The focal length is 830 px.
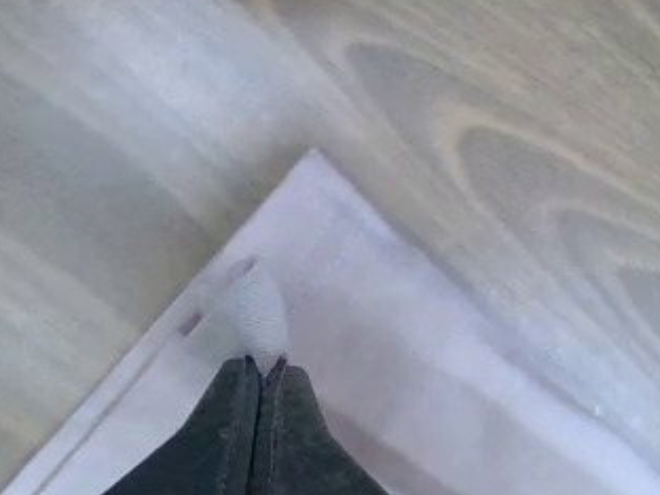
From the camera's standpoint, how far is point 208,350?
0.695 feet

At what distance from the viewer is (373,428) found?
0.716 ft

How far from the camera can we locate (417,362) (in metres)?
0.218

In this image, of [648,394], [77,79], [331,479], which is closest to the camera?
[331,479]

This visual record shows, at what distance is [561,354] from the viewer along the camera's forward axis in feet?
0.728

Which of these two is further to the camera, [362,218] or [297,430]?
[362,218]

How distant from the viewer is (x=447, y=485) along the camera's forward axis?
0.727 feet

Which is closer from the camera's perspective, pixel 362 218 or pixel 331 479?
pixel 331 479

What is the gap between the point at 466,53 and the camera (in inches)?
8.41

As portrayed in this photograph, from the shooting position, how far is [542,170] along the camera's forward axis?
21.8 centimetres

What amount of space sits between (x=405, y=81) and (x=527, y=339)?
75 mm

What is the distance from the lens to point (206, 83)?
0.208m

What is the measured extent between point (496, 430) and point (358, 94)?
0.096 m

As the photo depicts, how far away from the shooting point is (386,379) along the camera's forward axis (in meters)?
0.218

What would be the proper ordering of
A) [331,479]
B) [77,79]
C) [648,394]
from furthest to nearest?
1. [648,394]
2. [77,79]
3. [331,479]

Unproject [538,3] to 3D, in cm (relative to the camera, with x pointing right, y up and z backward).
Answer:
(5.3, 6.2, -21.4)

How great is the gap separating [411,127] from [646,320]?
0.082 metres

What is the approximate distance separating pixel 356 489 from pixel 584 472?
6.16 inches

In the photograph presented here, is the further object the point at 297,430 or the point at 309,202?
the point at 309,202

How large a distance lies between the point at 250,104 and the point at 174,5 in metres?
0.030

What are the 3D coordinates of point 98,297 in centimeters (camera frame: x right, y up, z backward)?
(-5.9, -1.3, -20.9)

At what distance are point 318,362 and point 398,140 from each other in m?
0.061

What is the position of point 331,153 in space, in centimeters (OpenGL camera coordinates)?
(0.0, 2.4, -21.2)
